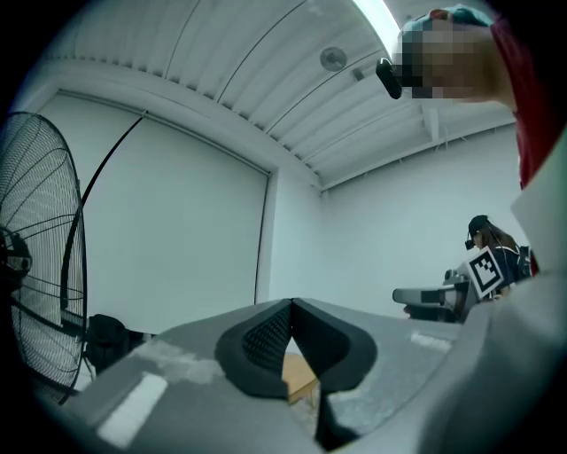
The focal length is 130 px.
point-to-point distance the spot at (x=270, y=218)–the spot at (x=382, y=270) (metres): 1.5
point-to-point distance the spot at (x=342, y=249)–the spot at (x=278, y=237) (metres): 1.0
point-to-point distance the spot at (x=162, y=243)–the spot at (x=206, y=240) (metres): 0.4
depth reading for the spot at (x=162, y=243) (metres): 0.8
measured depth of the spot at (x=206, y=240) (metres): 1.1
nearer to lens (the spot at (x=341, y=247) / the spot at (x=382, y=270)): spot at (x=382, y=270)
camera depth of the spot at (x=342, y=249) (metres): 1.8
